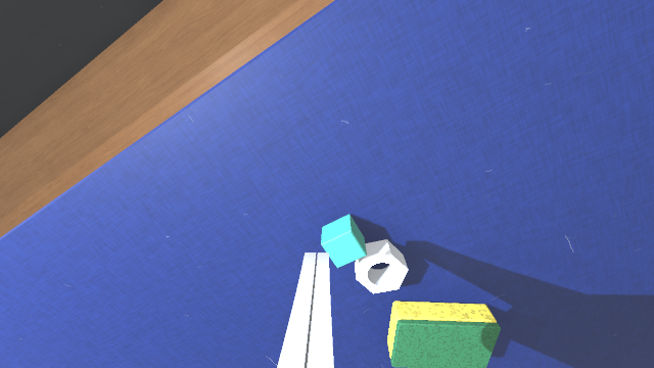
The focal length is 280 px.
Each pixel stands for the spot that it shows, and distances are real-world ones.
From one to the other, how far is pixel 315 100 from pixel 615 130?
8.60 inches

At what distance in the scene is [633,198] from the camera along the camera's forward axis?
22.2 cm

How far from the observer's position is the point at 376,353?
302 millimetres

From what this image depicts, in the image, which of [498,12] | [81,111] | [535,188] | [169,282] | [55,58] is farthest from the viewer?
[81,111]

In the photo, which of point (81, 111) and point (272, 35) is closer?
point (272, 35)

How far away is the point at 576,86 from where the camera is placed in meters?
0.190

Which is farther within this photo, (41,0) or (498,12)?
(41,0)

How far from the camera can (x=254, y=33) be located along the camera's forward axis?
801 millimetres

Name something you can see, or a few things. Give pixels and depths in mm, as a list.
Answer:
- sponge (441, 334): 249 mm
- nut (382, 275): 249 mm
- block (343, 241): 214 mm

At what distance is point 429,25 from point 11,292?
17.85 inches

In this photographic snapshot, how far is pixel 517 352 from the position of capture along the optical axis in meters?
0.294

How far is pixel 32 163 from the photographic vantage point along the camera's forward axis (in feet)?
3.226

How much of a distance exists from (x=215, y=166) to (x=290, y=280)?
0.127m

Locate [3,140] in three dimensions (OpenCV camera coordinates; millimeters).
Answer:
(-1111, -149, 953)

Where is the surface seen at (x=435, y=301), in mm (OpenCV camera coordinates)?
(106, 114, 270)

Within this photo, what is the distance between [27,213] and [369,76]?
148.2 centimetres

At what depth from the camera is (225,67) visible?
84.1 cm

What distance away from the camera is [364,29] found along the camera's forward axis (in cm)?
18.1
